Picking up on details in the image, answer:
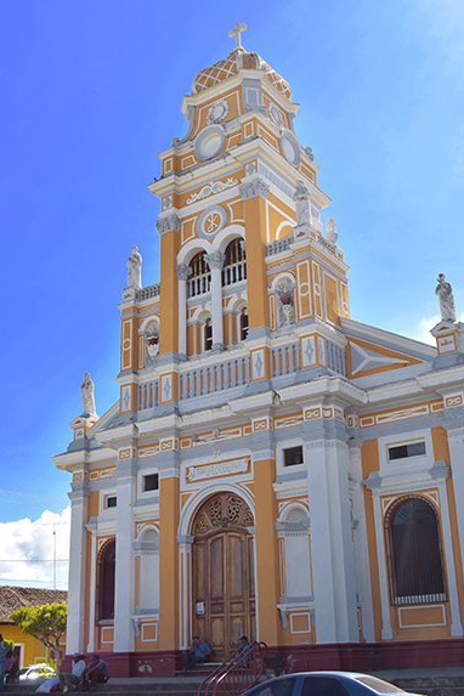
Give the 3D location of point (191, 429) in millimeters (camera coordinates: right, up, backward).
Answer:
(-1123, -2246, -21677)

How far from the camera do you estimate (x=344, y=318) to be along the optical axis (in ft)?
70.5

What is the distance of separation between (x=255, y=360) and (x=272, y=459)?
8.93 ft

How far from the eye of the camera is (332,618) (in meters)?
17.5

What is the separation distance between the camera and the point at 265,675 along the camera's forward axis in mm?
16219

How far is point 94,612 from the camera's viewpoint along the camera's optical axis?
22.6 m

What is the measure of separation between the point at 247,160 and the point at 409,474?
1028cm

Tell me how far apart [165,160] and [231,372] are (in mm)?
8096

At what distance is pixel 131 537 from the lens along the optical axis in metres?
21.8

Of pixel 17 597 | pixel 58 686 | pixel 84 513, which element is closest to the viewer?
pixel 58 686

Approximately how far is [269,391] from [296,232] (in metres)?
4.56

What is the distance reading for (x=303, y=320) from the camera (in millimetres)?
20344

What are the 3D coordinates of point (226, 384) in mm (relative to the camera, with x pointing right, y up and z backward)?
(-149, -992, -21402)

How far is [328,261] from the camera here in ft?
71.9

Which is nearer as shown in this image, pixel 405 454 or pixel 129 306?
pixel 405 454

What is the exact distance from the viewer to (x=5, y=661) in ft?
65.1

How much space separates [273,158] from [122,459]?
32.6 ft

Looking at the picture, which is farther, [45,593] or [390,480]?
[45,593]

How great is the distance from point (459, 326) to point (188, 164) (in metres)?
10.5

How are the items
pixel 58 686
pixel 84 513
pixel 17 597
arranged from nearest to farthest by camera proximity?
pixel 58 686, pixel 84 513, pixel 17 597

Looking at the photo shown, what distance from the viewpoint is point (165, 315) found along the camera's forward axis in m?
23.3

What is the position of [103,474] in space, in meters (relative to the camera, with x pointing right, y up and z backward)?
(-3.91, -3.85, -23.91)

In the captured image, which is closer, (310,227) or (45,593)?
(310,227)
